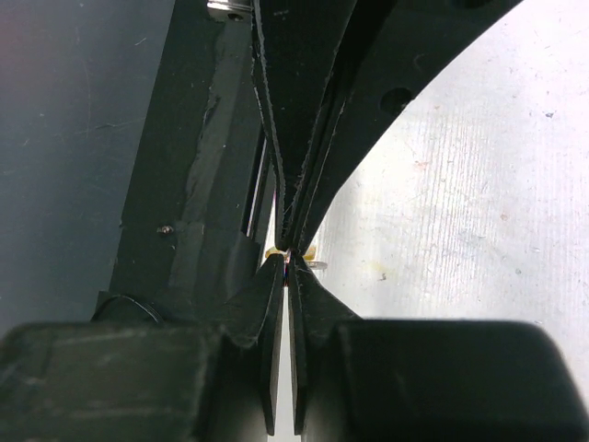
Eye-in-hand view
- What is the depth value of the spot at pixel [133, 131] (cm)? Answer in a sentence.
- The spot at pixel [133, 131] lies at roughly 38.8 cm from the camera.
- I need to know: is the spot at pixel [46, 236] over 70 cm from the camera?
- no
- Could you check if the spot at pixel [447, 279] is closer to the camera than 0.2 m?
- no
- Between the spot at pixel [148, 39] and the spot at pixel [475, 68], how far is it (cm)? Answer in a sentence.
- The Euclidean distance from the spot at pixel [475, 68] to the spot at pixel [148, 39] measures 34.6 cm.
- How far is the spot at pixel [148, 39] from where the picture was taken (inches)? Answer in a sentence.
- The spot at pixel [148, 39] has a depth from the camera of 16.1 in.
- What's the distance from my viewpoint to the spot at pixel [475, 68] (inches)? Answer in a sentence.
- The spot at pixel [475, 68] has a depth from the camera of 12.5 in.
